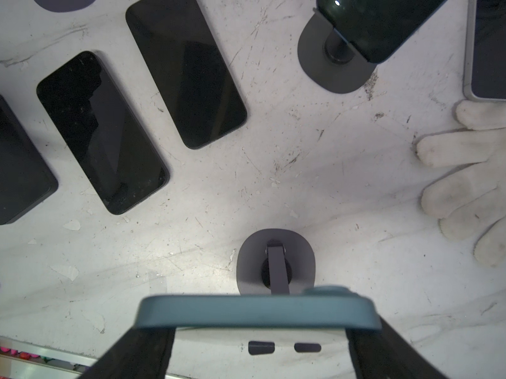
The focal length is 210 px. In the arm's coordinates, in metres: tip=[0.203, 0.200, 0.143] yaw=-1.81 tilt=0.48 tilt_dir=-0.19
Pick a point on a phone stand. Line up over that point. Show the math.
Phone stand: at (274, 262)
Going straight down, the gripper lands at: (261, 238)
Error right in the picture ~ 0.012 m
Error up in the picture ~ -0.016 m
Picture right, in the arm's axes = (cos(yaw), sin(yaw)) = (cos(-1.81), sin(-1.81)) = (-0.237, -0.972)
Picture up, in the arm's axes = (-sin(yaw), cos(yaw)) = (0.972, -0.237)
Move = error right * picture right + error up * picture up = 0.012 * (-0.237, -0.972) + (-0.016) * (0.972, -0.237) = (-0.018, -0.008) m
Target = tip + move = (0.203, 0.200) + (-0.018, -0.008) = (0.185, 0.192) m
Length of the move = sqrt((-0.018)**2 + (-0.008)**2) = 0.01970 m
Lined up already (within 0.02 m)? 0.01970 < 0.02, so yes
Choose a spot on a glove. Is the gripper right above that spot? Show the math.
Glove: at (489, 177)
Going straight down, the gripper lands at: (261, 238)
Error right in the picture ~ 0.235 m
Error up in the picture ~ 0.060 m
Picture right, in the arm's axes = (cos(yaw), sin(yaw)) = (cos(-1.81), sin(-1.81)) = (-0.237, -0.972)
Picture up, in the arm's axes = (-sin(yaw), cos(yaw)) = (0.972, -0.237)
Move = error right * picture right + error up * picture up = 0.235 * (-0.237, -0.972) + 0.060 * (0.972, -0.237) = (0.003, -0.243) m
Target = tip + move = (0.203, 0.200) + (0.003, -0.243) = (0.206, -0.043) m
Length of the move = sqrt(0.003**2 + (-0.243)**2) = 0.243 m
Lined up (within 0.02 m)? 0.243 >= 0.02, so no
